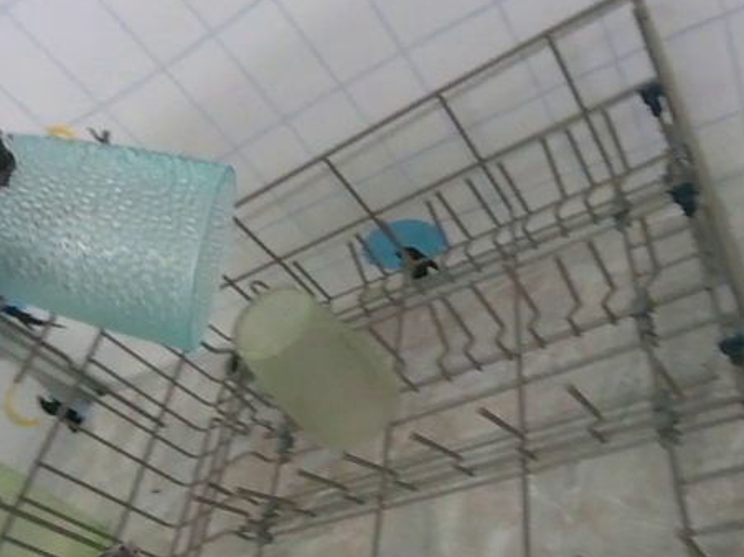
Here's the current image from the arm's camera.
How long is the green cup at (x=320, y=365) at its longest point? 0.129 meters.
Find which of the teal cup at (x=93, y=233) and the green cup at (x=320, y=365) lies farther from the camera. The green cup.
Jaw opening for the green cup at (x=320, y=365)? 0.071 meters.
